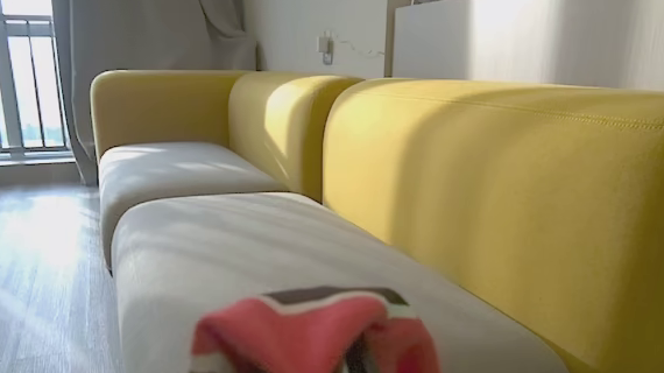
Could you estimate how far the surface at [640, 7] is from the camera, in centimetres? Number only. 106.9
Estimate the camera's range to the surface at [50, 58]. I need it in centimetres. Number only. 353.8
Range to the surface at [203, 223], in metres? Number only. 1.280
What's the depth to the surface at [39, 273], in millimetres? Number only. 1957
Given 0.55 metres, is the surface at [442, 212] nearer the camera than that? no
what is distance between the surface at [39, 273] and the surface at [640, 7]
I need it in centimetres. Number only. 190.4
